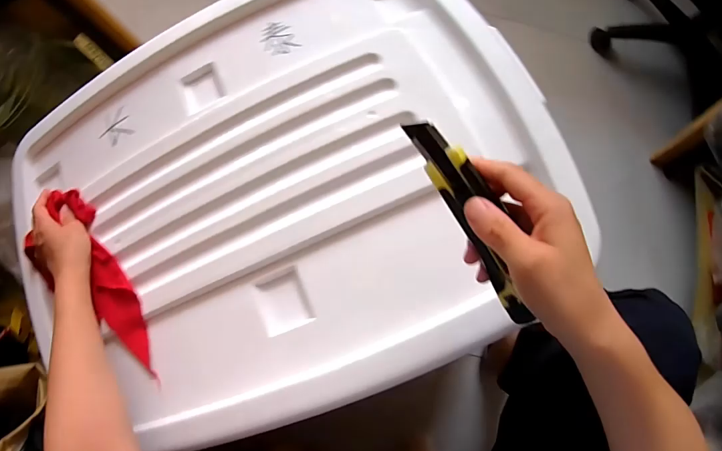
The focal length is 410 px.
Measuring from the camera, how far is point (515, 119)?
410 mm

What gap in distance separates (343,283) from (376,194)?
94 mm

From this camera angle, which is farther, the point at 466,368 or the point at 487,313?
the point at 466,368

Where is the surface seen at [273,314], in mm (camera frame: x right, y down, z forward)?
(-88, 90, 400)

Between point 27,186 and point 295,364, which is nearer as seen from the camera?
point 295,364

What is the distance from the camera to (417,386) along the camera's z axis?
0.808 meters

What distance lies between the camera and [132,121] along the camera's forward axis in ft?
1.508

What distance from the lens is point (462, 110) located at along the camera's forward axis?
0.415 metres

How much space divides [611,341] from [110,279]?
0.488 metres

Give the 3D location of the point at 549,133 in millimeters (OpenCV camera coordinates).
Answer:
(199, -99, 391)

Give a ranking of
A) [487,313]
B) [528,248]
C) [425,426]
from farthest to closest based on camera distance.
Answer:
[425,426] → [487,313] → [528,248]

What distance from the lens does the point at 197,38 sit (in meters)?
0.465

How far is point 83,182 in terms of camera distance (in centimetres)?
45.5

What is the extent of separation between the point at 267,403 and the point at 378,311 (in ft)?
0.456

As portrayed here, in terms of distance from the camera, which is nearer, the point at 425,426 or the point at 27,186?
the point at 27,186

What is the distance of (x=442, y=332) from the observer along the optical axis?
1.191 ft

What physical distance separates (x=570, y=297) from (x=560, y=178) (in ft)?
0.679

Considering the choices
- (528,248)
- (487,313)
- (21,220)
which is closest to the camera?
(528,248)

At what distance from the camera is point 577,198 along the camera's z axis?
0.376 metres

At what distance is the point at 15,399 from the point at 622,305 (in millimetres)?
752

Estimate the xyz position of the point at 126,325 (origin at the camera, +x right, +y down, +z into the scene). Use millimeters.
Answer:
(-261, 109, 394)

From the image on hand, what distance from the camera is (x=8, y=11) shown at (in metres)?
0.481

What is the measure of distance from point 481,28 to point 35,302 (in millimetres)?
650
